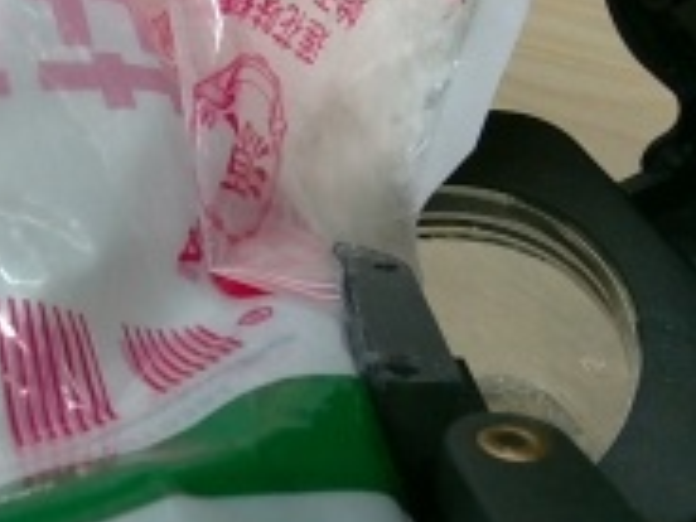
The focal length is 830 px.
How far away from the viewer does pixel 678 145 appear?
122 millimetres

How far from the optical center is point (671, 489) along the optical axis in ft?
0.306

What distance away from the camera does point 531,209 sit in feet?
0.405

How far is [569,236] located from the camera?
0.394 feet

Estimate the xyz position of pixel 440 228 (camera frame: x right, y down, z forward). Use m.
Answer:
(0.014, -0.005, 0.134)

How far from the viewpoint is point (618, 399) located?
10.8 cm

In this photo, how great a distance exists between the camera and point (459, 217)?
0.124 meters

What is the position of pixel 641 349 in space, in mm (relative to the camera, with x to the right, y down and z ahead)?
(36, 11, 105)

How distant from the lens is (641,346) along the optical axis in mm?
106

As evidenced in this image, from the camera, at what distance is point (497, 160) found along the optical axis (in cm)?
11.8
